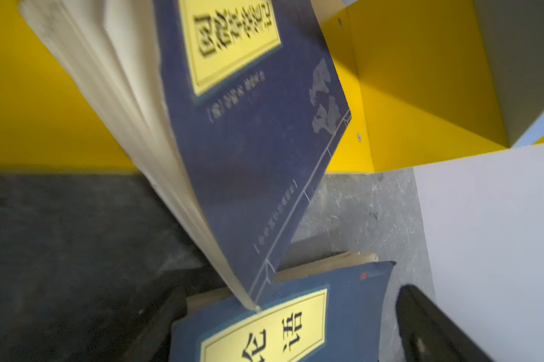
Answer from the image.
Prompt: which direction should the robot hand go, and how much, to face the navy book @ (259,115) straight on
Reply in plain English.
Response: Along its own axes, the gripper should go toward the navy book @ (259,115) by 1 centimetre left and 5 centimetres up.

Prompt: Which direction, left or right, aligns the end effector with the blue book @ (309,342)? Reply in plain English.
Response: Relative to the gripper, the blue book @ (309,342) is on the right.

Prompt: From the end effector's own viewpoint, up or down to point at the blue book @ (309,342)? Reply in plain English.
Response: Per the wrist feed, pointing the jaws at the blue book @ (309,342) needs a move down.

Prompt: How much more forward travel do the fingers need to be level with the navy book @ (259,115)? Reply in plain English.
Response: To be level with the navy book @ (259,115), the gripper must still advance 6 centimetres.

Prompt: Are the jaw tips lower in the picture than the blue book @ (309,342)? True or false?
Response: False.

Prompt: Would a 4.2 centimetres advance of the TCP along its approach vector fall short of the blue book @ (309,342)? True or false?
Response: false

